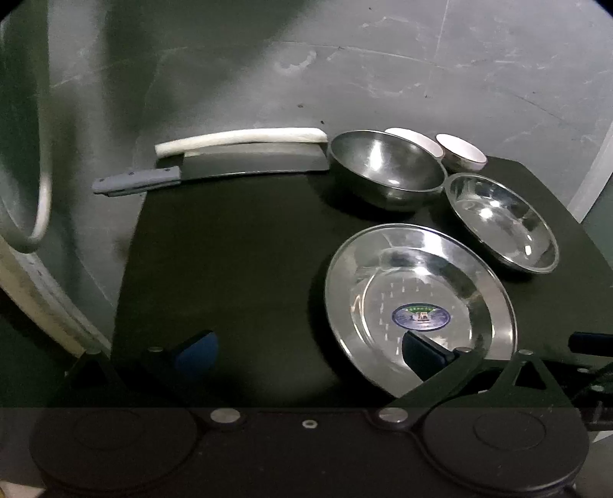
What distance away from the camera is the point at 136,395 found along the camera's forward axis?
0.061m

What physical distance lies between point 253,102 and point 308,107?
0.076 m

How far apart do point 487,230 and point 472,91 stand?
26.1cm

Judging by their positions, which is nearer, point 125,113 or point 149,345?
point 149,345

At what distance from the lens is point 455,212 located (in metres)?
0.263

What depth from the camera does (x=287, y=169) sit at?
326mm

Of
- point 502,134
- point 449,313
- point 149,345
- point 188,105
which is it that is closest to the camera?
point 149,345

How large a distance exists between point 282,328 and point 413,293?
108 mm

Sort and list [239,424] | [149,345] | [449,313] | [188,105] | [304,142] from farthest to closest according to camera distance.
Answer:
[304,142], [188,105], [449,313], [149,345], [239,424]

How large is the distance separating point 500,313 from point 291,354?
0.174 metres

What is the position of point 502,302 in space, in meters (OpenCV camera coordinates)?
(0.167, 0.034, 0.203)

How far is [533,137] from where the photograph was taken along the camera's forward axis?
0.434m

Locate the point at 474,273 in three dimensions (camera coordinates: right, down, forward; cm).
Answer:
(14.8, 0.9, 22.6)

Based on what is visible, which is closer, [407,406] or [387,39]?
[407,406]

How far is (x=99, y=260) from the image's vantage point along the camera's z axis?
466mm

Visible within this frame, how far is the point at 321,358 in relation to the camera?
0.613 ft

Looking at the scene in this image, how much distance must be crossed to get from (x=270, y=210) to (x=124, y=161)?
10.15 inches

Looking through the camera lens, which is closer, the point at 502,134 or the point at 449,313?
the point at 449,313

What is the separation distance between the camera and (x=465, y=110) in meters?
0.382

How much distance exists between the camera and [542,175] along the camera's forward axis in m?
0.529

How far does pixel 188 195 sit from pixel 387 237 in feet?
0.687

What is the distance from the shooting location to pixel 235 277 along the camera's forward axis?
22.5 centimetres

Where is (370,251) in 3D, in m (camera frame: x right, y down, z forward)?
(0.051, -0.009, 0.230)
